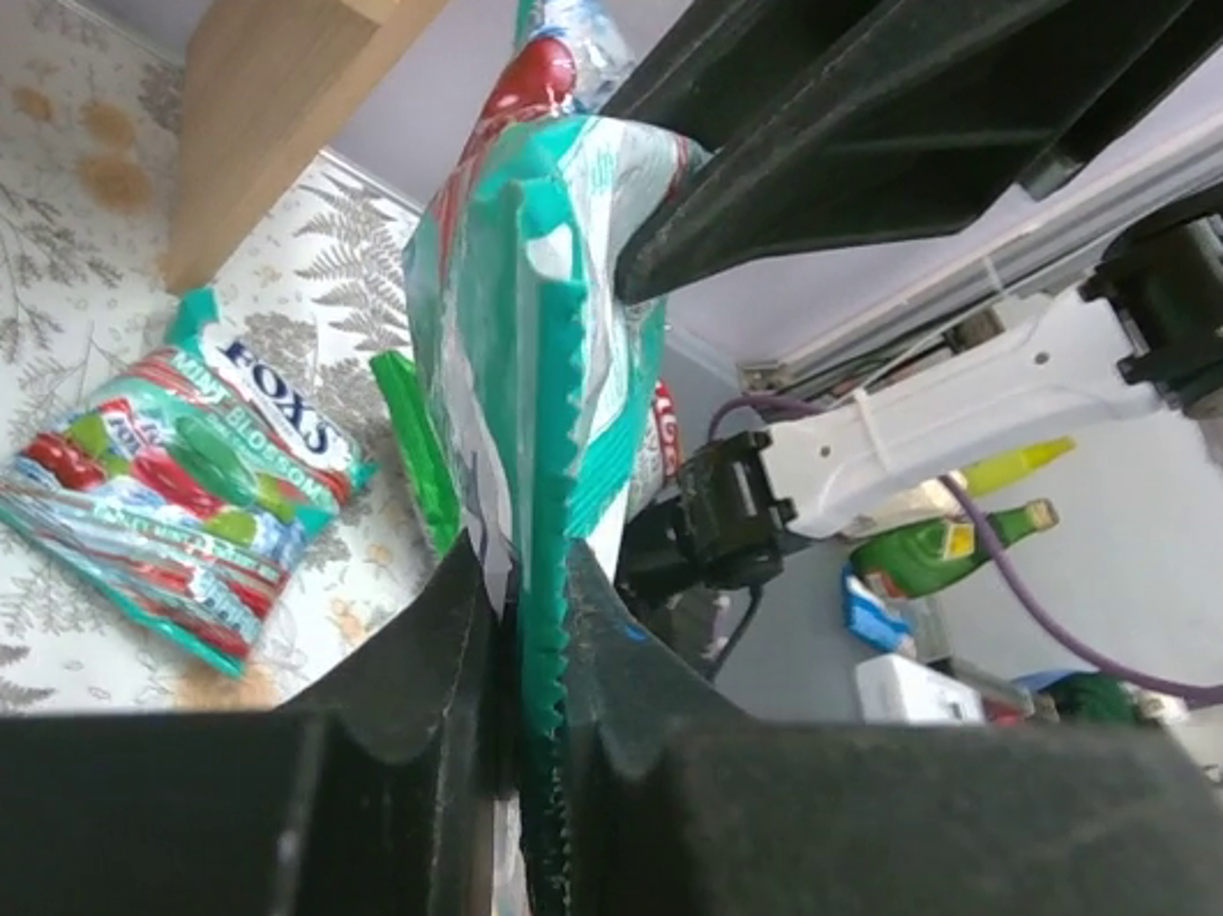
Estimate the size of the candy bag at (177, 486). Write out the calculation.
Real span ≈ 12.1 cm
Edge pixels: (93, 396), (279, 595)
Apparent span = √((279 − 93)² + (595 − 396)²) = 272 px
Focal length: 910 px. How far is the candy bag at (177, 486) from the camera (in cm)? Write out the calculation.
Distance = focal length × real span ÷ apparent span = 910 × 12.1 ÷ 272 = 40.5 cm
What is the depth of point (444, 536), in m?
0.48
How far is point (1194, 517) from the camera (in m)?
1.03
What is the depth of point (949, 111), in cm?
14.5
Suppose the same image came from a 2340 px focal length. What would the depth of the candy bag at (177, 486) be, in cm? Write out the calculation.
Distance = focal length × real span ÷ apparent span = 2340 × 12.1 ÷ 272 = 104.1 cm
